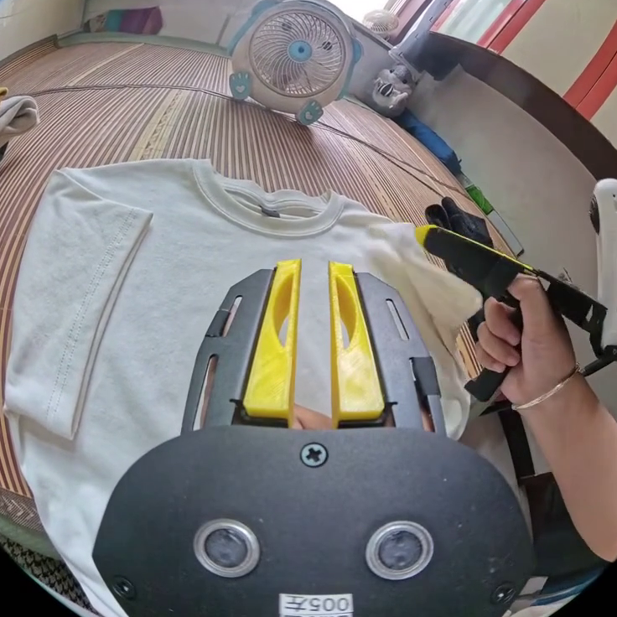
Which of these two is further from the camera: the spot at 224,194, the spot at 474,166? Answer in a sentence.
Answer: The spot at 474,166 is further.
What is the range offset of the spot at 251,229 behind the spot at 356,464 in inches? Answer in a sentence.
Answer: The spot at 251,229 is farther by 7.8 inches.
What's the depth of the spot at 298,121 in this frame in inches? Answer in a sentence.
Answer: It's roughly 18.1 inches from the lens.
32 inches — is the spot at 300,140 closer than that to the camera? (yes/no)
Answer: Yes
